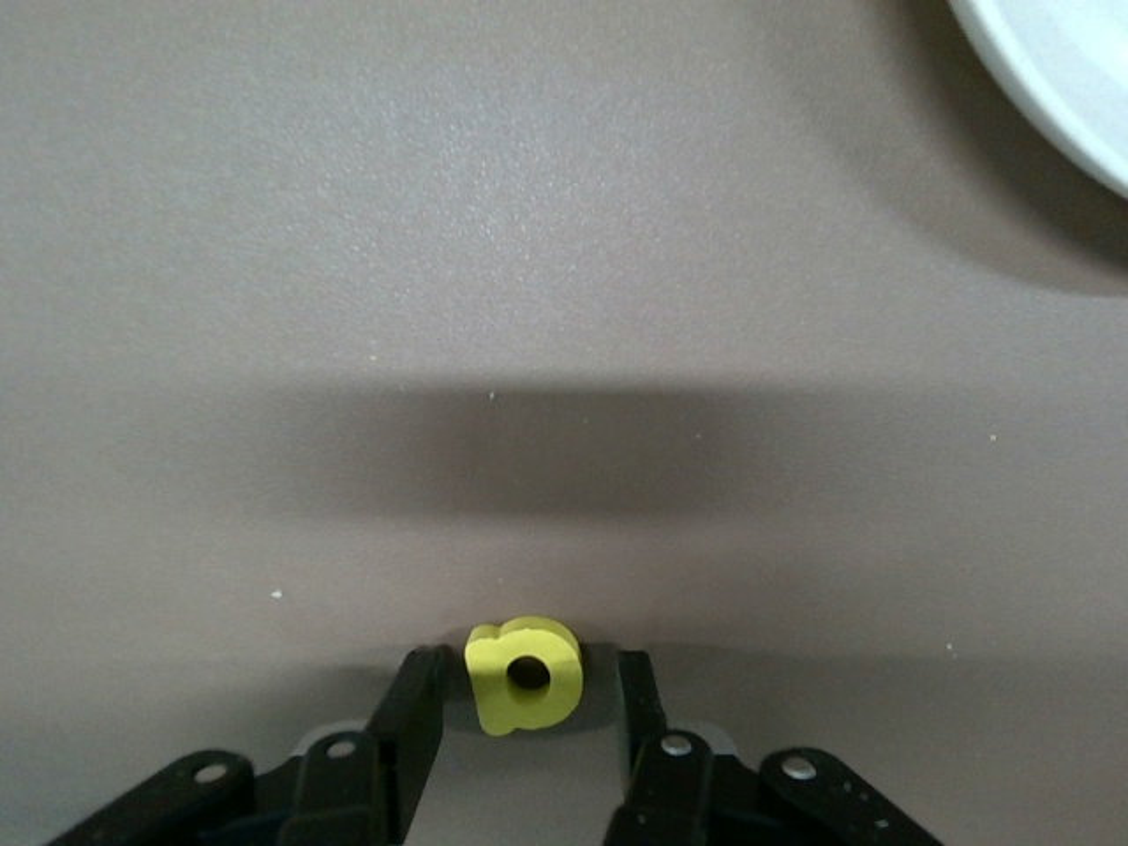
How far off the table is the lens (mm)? 148
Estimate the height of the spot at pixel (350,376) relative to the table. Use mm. 0
